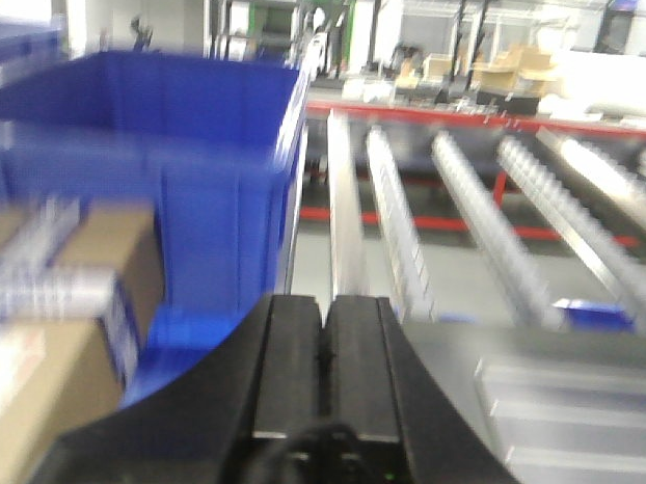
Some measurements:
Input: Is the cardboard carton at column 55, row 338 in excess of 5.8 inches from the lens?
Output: Yes.
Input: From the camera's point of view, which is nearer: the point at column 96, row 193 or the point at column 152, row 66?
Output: The point at column 96, row 193.
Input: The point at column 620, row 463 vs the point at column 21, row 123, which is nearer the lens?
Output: The point at column 620, row 463.
